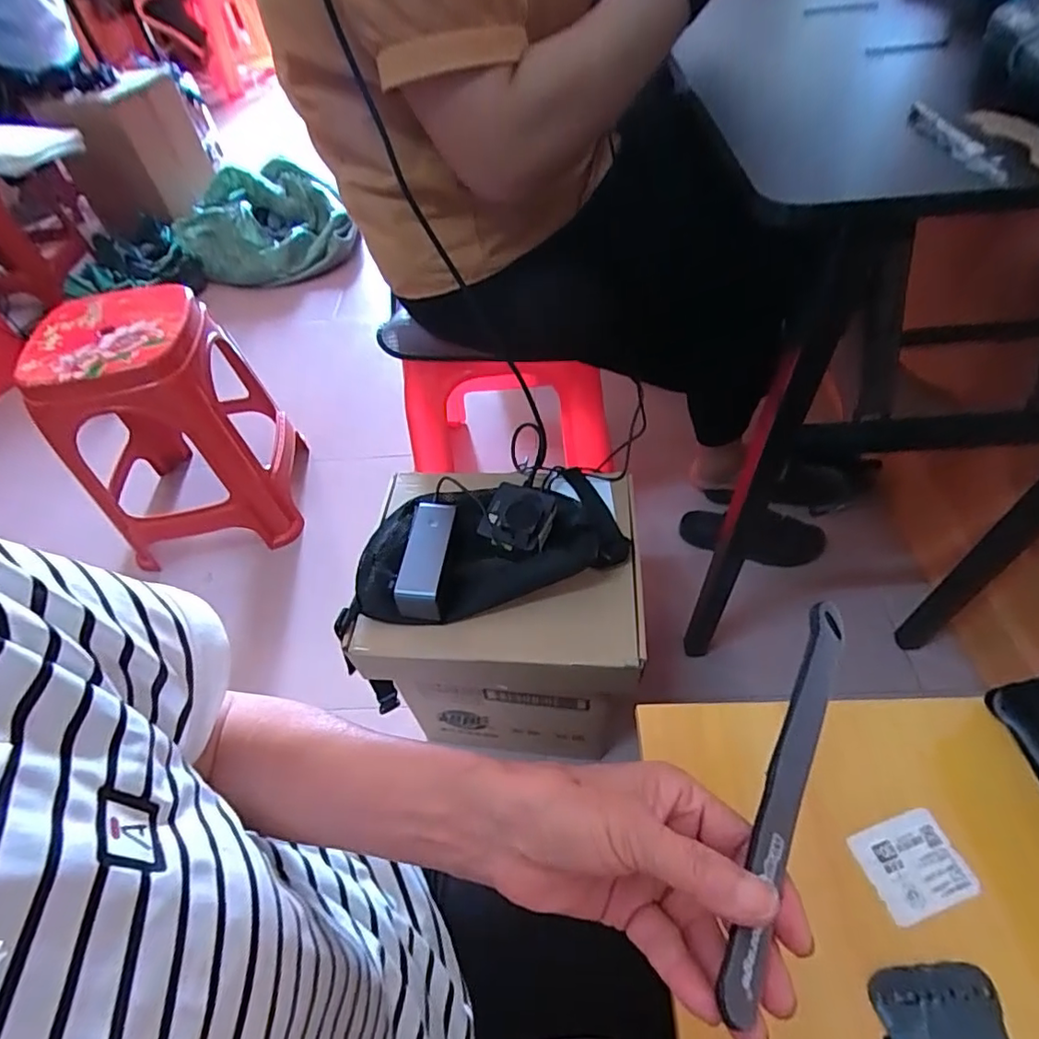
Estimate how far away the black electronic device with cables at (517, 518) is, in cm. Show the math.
Opposite edges: (531, 487), (505, 551)
Actual span: about 7.9 cm
Span in pixels = sqrt((531 - 505)^2 + (551 - 487)^2) = 69 px
Focal length: about 570 px
Distance = focal length * actual span / span in pixels = 570 * 7.9 / 69 = 65.3 cm
